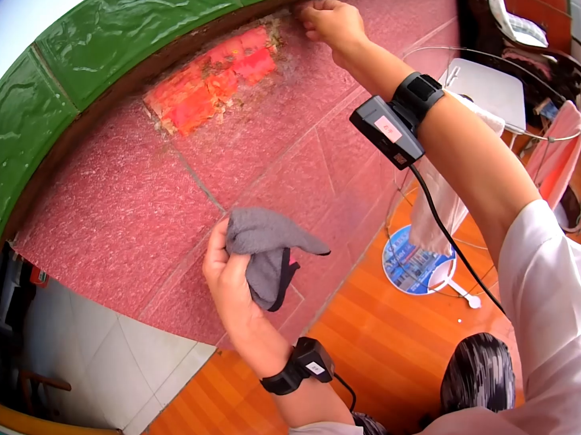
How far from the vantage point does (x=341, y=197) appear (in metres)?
0.542

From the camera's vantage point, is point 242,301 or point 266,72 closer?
point 242,301

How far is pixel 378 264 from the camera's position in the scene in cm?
77.4

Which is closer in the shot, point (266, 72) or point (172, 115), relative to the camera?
point (172, 115)

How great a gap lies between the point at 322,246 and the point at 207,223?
0.150 meters

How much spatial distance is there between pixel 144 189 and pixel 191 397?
2.755ft

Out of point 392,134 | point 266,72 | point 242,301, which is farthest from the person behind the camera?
point 266,72

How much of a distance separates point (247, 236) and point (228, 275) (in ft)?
0.145

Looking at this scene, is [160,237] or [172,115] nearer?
[172,115]

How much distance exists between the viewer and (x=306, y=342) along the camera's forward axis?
0.843 ft

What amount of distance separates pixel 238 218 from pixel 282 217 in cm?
5.4

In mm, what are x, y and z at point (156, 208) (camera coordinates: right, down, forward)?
(-145, -11, 238)

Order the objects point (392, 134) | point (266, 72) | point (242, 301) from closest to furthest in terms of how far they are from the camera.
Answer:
point (392, 134) < point (242, 301) < point (266, 72)

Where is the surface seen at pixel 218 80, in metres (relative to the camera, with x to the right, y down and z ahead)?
(-0.078, -0.147, 0.226)

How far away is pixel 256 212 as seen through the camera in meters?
0.241

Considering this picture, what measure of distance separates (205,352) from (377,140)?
0.873 metres

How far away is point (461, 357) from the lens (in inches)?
11.07

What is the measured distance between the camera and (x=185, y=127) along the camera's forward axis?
0.225m

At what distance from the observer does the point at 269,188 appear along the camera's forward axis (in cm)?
36.1

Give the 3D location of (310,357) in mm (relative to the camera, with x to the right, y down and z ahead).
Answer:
(21, 159, 245)

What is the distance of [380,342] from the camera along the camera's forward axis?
2.044 ft

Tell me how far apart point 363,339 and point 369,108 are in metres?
0.665

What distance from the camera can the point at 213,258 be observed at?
250 millimetres
